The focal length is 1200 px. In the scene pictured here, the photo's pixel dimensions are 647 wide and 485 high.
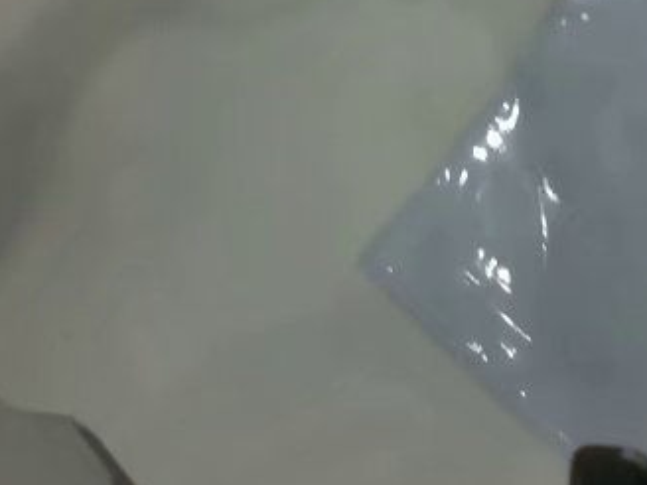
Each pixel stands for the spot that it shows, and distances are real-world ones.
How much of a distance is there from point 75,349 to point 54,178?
0.250 ft

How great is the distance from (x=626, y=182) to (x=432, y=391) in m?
0.09

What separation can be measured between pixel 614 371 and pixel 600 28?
0.11 m

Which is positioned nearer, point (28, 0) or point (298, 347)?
point (298, 347)

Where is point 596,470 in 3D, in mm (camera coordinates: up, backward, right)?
(-22, -117, 27)

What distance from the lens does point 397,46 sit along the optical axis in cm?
42.8

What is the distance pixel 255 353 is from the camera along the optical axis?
42.5 cm

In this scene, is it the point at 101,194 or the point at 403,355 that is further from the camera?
the point at 101,194

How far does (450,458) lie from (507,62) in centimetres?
13.3

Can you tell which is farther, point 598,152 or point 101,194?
point 101,194

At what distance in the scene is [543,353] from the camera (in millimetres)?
366

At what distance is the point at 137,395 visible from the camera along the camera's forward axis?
44.7cm

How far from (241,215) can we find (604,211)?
0.14 metres

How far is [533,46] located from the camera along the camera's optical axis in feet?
1.30

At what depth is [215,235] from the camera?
1.475ft

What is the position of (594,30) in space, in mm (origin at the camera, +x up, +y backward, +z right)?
(69, -385, 88)

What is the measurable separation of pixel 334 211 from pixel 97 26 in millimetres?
153

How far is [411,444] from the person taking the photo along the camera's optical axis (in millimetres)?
384

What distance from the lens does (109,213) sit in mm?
480

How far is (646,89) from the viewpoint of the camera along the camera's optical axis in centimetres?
36.9

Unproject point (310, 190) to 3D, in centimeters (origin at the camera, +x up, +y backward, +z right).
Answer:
(1.9, -43.2, -0.5)
